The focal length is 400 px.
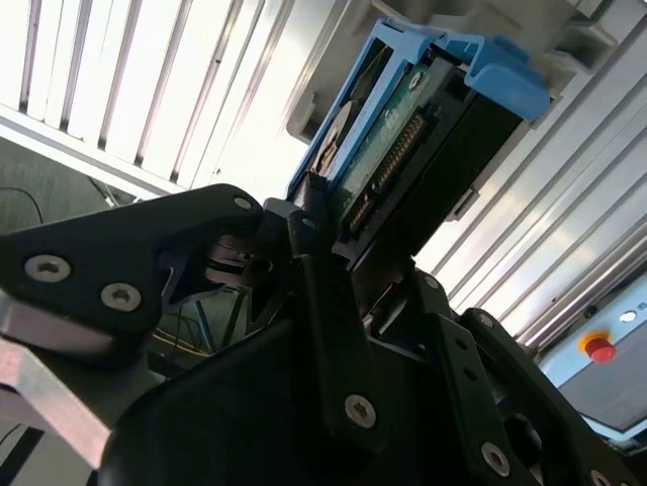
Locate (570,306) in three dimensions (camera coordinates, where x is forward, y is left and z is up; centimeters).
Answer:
(50.8, -31.9, -8.3)

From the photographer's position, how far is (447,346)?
92 millimetres

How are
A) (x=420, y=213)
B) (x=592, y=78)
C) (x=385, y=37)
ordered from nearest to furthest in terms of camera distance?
(x=420, y=213), (x=385, y=37), (x=592, y=78)

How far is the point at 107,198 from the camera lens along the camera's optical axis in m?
1.389

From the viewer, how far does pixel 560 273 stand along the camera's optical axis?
0.485m

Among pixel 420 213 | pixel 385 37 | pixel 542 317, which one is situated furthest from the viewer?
pixel 542 317

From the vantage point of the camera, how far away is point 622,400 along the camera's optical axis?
1.792 feet

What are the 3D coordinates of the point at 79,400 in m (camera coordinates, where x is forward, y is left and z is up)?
(0.060, 0.037, -0.024)

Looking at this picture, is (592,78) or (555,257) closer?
(592,78)

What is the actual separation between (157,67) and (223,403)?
39.5 centimetres

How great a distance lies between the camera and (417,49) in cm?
12.9

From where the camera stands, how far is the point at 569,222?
1.469ft

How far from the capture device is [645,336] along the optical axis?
0.479 meters

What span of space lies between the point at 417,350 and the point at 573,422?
1.51 inches

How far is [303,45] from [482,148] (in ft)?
1.001

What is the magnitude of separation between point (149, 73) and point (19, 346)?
0.384m

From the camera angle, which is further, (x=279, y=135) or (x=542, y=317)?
(x=542, y=317)

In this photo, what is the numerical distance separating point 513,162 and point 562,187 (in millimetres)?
66

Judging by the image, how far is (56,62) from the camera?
38.0cm

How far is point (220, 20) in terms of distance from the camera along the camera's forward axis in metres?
0.357

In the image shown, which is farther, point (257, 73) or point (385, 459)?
point (257, 73)

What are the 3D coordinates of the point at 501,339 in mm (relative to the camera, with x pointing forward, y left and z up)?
(113, -51, -28)

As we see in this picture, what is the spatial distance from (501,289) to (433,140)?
1.454ft
